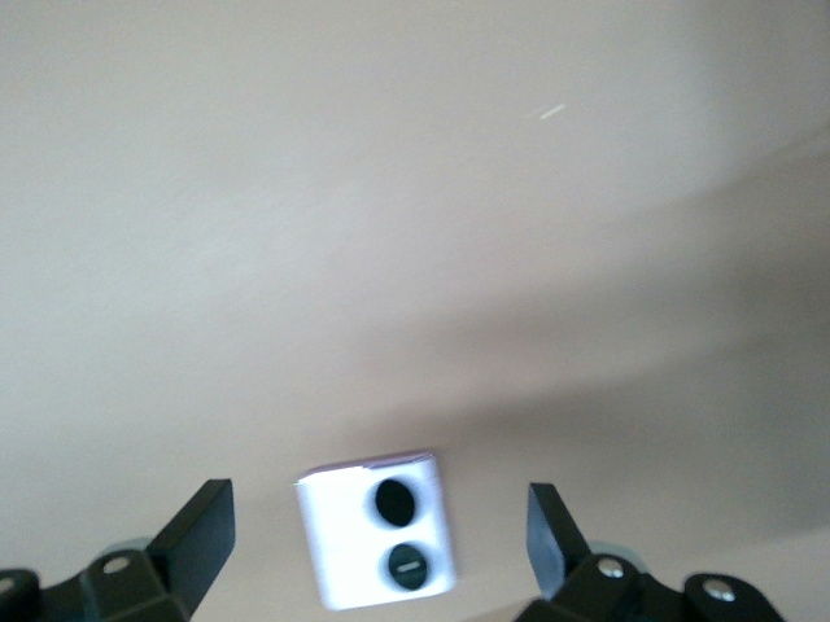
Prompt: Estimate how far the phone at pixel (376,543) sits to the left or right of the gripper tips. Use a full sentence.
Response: Relative to the jaws, the side-to-side position of the phone at pixel (376,543) is 1.3 centimeters to the left.

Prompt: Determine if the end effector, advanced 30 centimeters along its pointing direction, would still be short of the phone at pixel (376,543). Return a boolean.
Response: false

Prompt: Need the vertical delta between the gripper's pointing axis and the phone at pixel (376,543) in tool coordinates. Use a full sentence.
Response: In the gripper's own frame, the phone at pixel (376,543)'s up/down displacement from the approach line is 9.1 centimeters down.

